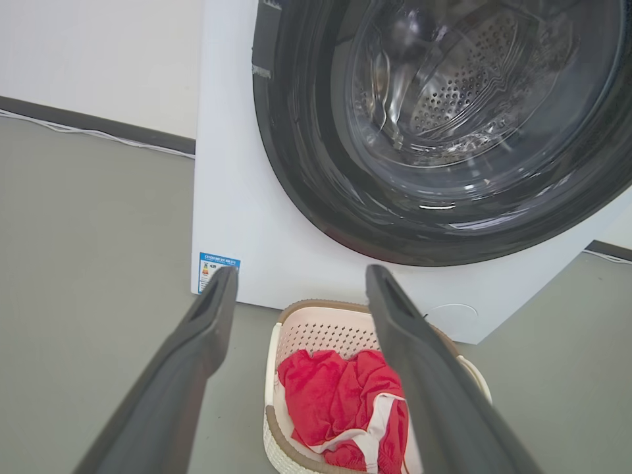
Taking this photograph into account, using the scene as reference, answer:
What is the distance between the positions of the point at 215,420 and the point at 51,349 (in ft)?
0.911

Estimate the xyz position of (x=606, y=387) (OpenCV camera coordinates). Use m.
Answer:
(0.725, 0.375, 0.775)

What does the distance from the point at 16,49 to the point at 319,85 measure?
3.442 feet

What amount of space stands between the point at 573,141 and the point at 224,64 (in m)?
0.432

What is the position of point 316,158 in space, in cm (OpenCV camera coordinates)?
(0.0, -9.6, 40.1)

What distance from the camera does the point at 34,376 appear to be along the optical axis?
0.431m

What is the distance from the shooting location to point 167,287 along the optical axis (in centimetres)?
62.1

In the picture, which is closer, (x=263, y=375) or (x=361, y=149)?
(x=361, y=149)

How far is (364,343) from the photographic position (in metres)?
0.553

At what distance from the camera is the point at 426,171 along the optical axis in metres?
0.449

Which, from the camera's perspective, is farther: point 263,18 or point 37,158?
point 37,158

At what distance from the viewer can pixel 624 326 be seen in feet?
3.262

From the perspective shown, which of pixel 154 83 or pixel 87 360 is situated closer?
pixel 87 360

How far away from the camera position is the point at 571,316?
94.7 centimetres

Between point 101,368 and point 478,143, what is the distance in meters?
0.636

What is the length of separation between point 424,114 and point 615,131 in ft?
0.719

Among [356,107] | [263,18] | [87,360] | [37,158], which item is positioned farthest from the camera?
[37,158]

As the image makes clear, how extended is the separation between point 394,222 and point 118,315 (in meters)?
0.489

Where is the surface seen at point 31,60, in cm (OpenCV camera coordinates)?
(-76.0, -47.6, 82.9)

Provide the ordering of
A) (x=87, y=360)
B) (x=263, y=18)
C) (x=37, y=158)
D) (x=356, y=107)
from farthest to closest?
(x=37, y=158), (x=87, y=360), (x=356, y=107), (x=263, y=18)

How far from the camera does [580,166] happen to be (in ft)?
1.332

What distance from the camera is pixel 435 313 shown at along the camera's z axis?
0.611 metres

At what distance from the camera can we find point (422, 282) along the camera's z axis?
1.803ft
